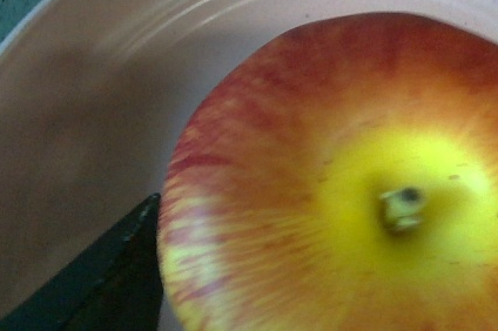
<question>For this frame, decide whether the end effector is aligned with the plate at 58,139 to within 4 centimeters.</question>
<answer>no</answer>
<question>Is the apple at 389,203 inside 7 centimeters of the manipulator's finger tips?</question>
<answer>yes</answer>
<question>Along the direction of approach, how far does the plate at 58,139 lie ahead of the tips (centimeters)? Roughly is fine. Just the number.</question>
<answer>2</answer>
